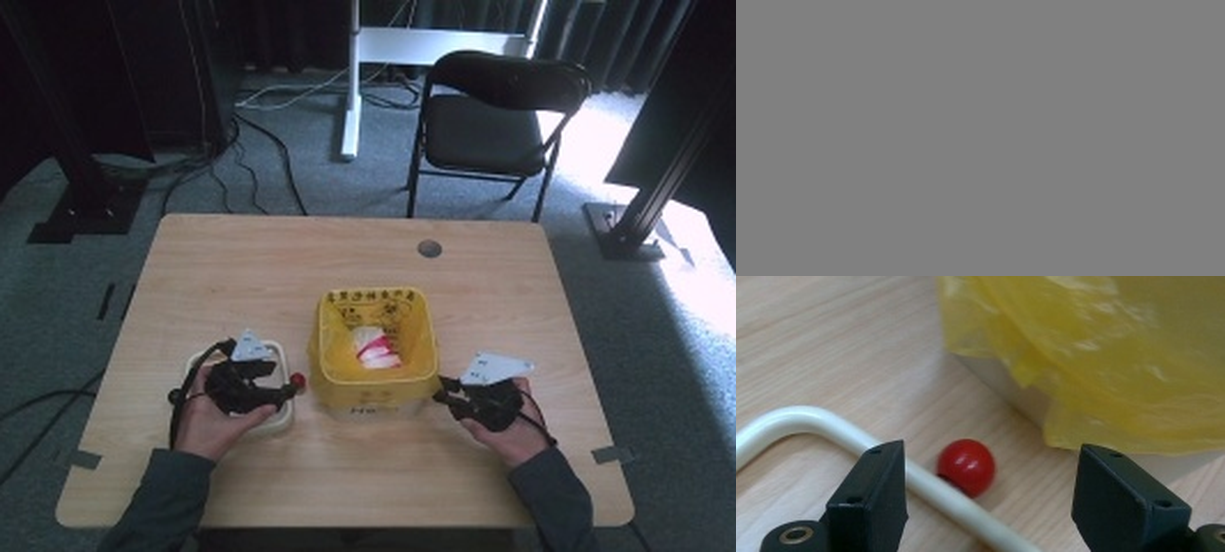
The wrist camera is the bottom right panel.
(1) Hey, how wide's the red ball seen at <967, 466>?
Solution: About 0.9 inches.
(2) Find the depth of the red ball seen at <967, 466>.
Solution: About 5.6 inches.
